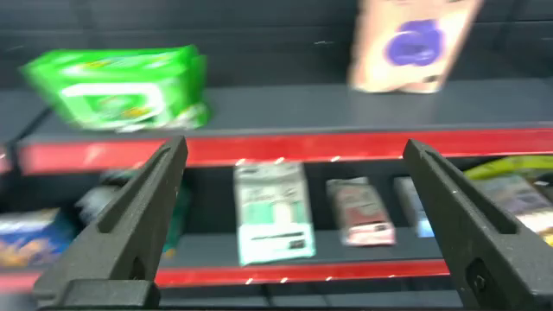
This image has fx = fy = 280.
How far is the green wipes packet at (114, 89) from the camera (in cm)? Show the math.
Real span ≈ 11.6 cm
Edge pixels: (114, 50), (116, 130)
Span in pixels = √((116 - 114)² + (130 - 50)²) = 80 px
Depth = focal length · real span / span in pixels = 280 · 11.6 / 80 = 40.6 cm
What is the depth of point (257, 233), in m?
0.693
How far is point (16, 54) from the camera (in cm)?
64.5
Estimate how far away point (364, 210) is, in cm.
74.9
